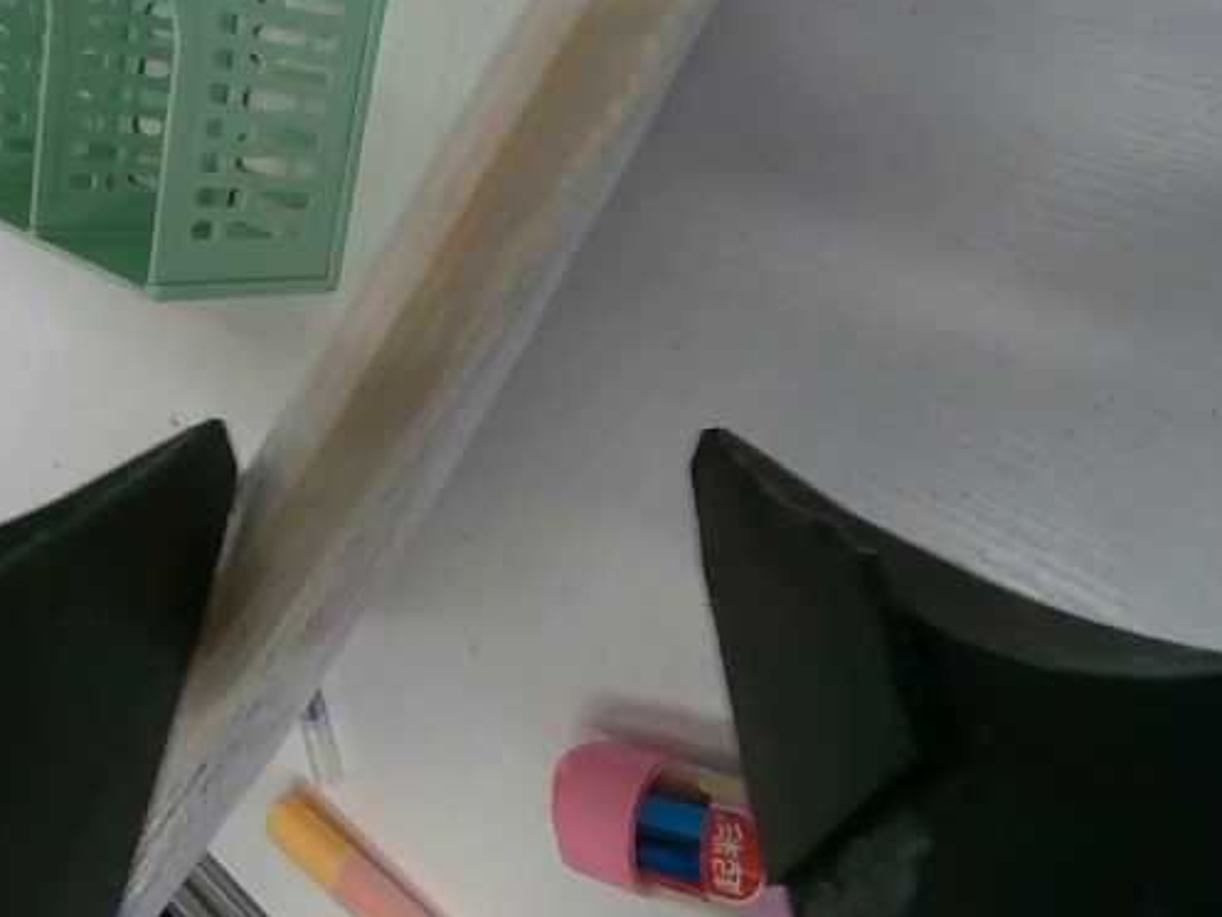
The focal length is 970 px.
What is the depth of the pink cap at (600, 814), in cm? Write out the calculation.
True size ≈ 4.1 cm
Opposite edges: (587, 875), (616, 746)
Size in pixels = √((616 − 587)² + (875 − 746)²) = 132 px
Distance from the camera = focal length × true size ÷ size in pixels = 970 × 4.1 ÷ 132 = 30.1 cm
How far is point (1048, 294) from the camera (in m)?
0.25
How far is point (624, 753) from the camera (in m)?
0.32
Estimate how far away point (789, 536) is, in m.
0.10
